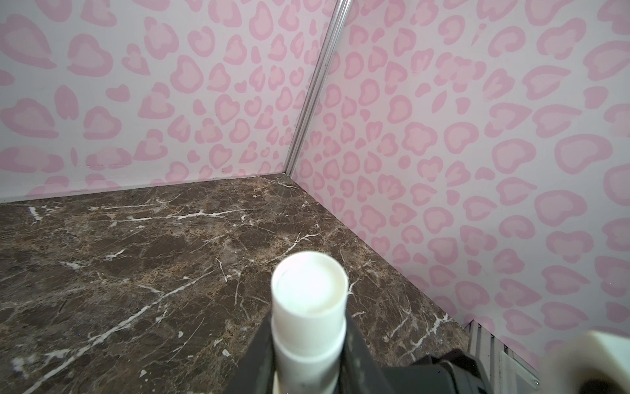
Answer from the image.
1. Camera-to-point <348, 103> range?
718 millimetres
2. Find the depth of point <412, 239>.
645 millimetres
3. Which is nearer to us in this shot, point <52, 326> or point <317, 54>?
point <52, 326>
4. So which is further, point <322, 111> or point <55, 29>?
point <322, 111>
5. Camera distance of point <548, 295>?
481 millimetres
